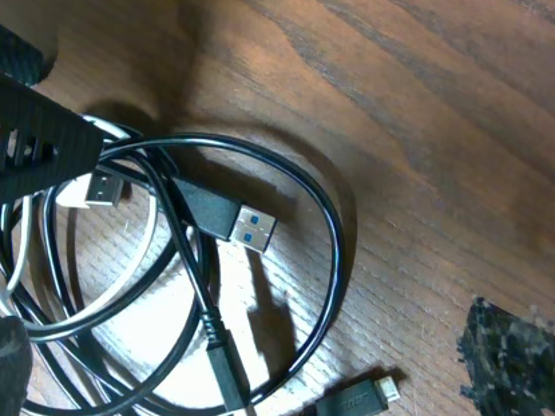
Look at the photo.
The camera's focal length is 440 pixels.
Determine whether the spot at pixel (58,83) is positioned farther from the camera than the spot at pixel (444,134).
yes

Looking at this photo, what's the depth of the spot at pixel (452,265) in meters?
0.135 m

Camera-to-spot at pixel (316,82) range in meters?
0.141 m

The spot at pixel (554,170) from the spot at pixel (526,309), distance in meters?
0.040 m

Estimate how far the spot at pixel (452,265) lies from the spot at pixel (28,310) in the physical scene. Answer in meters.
0.162 m

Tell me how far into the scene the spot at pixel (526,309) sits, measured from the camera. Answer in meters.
0.130 m

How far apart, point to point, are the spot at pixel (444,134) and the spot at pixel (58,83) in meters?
0.147 m

